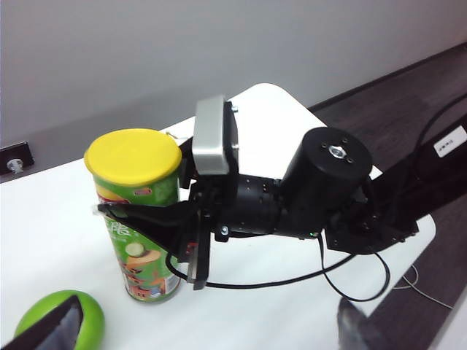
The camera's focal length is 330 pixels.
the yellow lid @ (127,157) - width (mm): 74
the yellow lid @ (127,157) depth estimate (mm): 267
